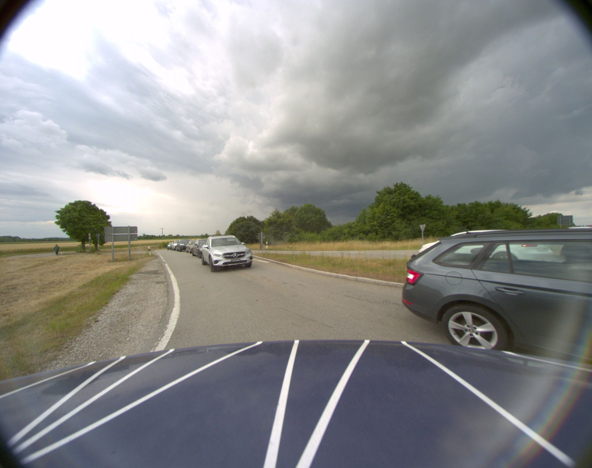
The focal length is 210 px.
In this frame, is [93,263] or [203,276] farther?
[93,263]

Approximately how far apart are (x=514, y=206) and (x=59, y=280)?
61.5 meters

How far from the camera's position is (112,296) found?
622 cm

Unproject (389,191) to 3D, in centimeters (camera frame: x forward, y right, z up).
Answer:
(3507, 1562, 760)

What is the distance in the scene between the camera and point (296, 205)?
48204 mm

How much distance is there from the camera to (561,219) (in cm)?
4563

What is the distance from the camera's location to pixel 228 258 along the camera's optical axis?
30.3 feet

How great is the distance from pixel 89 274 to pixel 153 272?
4073 mm

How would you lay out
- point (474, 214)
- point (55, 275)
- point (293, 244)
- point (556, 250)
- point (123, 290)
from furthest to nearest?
point (474, 214) → point (293, 244) → point (55, 275) → point (123, 290) → point (556, 250)

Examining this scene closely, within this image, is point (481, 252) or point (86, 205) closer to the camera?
point (481, 252)

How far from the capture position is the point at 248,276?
28.3ft

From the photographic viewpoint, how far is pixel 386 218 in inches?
1244

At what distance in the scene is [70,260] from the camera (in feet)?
66.5

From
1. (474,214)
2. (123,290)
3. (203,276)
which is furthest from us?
(474,214)

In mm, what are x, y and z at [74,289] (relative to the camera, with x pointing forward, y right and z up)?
(7867, -8424, -2005)

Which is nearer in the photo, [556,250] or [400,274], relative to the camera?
[556,250]

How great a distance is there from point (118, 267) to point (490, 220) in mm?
45086

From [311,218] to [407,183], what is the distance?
1697 centimetres

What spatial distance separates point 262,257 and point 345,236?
2095 centimetres

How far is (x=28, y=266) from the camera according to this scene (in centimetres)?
1640

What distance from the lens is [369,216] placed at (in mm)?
32264

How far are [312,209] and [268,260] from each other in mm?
28785

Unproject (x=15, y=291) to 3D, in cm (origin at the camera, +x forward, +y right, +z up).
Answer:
(789, -1070, -207)
